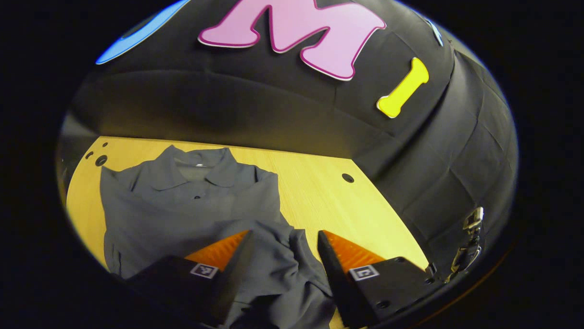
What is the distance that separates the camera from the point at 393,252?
300mm

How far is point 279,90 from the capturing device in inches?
12.04

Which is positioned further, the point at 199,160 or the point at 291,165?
the point at 291,165

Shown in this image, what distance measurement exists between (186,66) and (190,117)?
0.506 ft

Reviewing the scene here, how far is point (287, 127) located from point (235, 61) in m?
0.242

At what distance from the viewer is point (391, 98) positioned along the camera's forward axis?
14.41 inches

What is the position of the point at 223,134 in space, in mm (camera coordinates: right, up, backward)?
(-189, 96, -391)

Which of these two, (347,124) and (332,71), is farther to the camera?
(347,124)

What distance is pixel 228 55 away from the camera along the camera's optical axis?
20.5 cm

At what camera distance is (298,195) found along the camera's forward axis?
40.0 centimetres

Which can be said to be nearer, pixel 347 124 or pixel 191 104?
pixel 191 104

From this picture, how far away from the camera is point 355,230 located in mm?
353

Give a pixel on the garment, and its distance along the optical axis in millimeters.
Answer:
(172,210), 227 millimeters

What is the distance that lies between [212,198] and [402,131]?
0.727m

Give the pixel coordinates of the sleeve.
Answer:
(278,269)

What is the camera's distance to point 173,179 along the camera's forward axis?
28.0 centimetres

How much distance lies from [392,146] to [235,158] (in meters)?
0.672

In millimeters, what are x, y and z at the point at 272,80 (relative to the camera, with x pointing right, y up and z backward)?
(-39, 202, -281)

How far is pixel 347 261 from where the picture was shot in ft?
0.256
